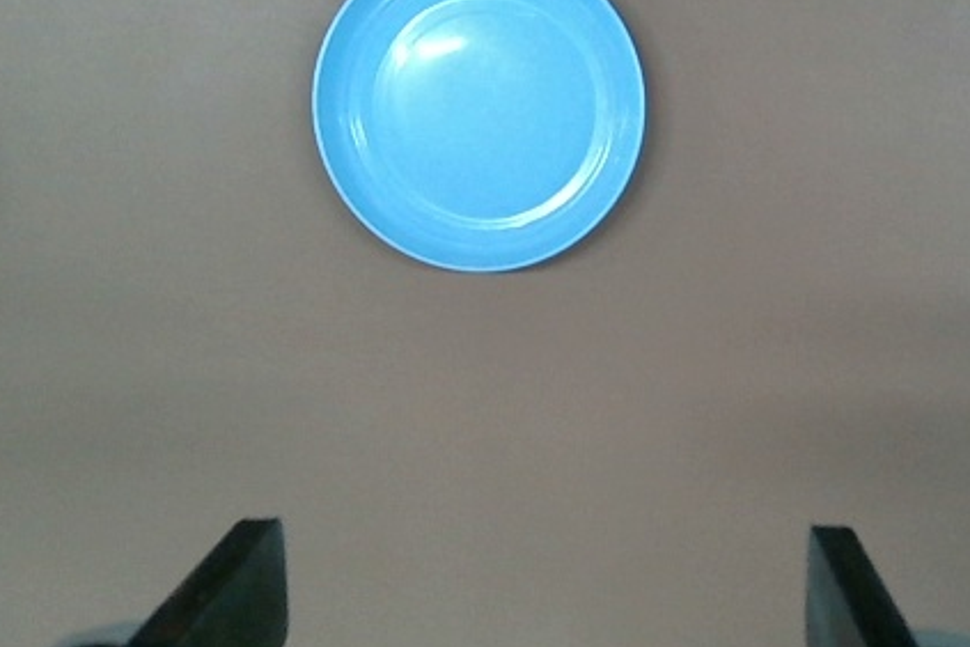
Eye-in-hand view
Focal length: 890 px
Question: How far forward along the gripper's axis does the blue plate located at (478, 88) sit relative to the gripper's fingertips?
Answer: Something like 0.394 m.

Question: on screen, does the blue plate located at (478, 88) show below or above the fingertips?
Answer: The blue plate located at (478, 88) appears above the fingertips in the photo.

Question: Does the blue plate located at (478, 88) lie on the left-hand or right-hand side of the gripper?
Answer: Left.

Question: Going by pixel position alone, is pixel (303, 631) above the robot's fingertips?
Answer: No.

